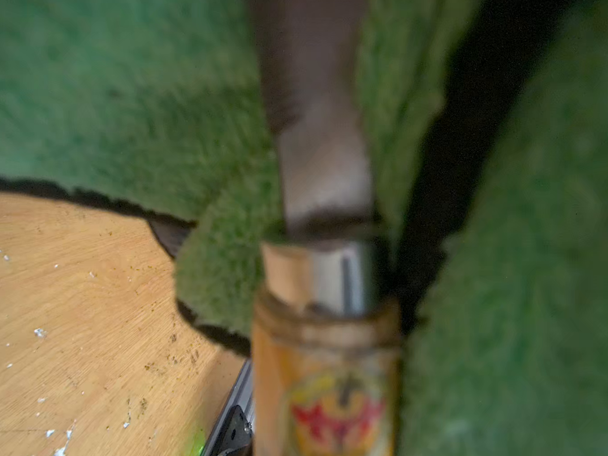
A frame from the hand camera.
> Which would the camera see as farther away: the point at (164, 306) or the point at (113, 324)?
the point at (164, 306)
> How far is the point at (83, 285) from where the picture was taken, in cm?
approximately 30.3 cm
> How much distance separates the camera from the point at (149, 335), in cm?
approximately 36.0 cm
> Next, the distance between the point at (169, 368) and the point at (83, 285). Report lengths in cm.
approximately 13.5 cm
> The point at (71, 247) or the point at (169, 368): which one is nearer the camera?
the point at (71, 247)
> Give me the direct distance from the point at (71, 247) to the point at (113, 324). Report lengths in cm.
approximately 8.2 cm
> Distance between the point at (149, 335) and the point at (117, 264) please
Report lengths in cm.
approximately 8.5 cm
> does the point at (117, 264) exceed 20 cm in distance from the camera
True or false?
true
